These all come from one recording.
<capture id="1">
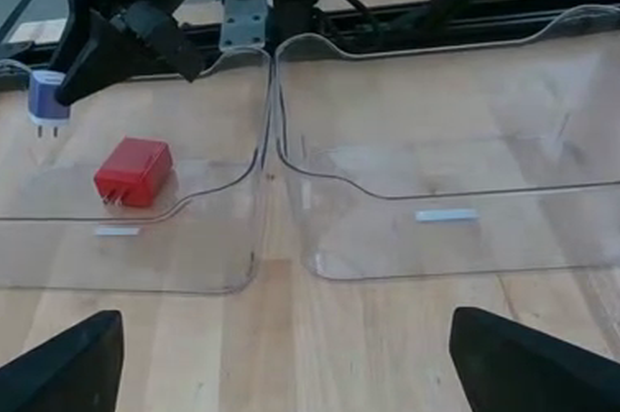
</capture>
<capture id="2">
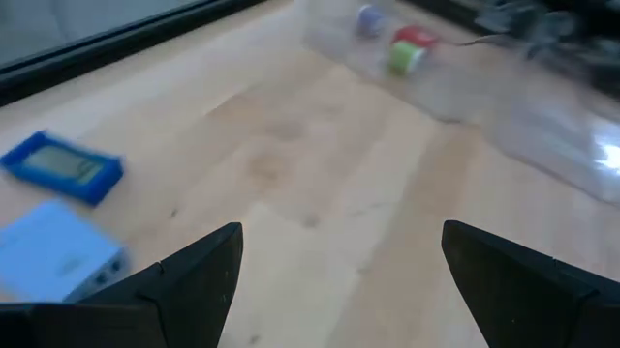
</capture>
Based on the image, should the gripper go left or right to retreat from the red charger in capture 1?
right

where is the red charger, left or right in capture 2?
right

